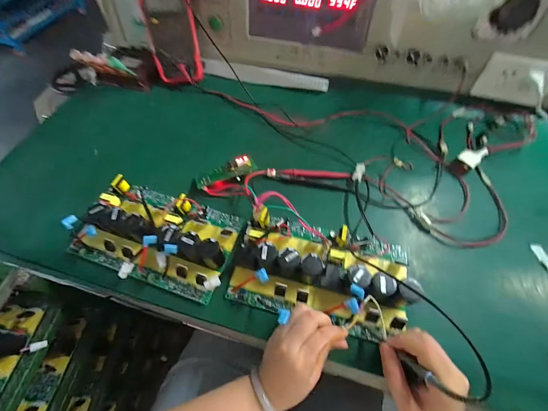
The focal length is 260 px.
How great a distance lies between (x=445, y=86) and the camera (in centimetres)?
48.2

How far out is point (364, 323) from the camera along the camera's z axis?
1.122 feet

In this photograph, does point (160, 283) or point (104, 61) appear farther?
point (104, 61)

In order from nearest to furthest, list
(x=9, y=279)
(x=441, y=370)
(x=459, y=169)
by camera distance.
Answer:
(x=441, y=370)
(x=9, y=279)
(x=459, y=169)

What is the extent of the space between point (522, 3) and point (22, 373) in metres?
0.960

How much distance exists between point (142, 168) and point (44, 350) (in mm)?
336

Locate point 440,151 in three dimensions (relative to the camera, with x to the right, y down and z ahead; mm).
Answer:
(301, -99, 468)

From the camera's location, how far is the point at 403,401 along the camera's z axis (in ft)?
0.907

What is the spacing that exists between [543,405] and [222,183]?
21.76 inches

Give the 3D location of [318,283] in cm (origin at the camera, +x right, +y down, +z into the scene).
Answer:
(6.1, 10.8, 36.1)

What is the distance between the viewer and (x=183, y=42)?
1.790 feet

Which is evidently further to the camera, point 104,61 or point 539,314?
point 104,61

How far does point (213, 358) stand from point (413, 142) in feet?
1.732

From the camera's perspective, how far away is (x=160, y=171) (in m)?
0.523

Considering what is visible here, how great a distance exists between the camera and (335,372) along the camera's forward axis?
14.09 inches

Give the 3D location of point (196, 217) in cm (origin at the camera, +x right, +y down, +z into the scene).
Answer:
(-12.4, 1.9, 41.1)

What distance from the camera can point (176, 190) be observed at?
20.44 inches

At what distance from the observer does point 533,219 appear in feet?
1.534

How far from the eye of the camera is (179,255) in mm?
365

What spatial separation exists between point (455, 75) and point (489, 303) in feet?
1.320

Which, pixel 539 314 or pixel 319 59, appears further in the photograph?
pixel 319 59

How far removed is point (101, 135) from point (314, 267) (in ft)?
1.624

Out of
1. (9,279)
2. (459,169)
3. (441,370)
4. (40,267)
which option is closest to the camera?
(441,370)
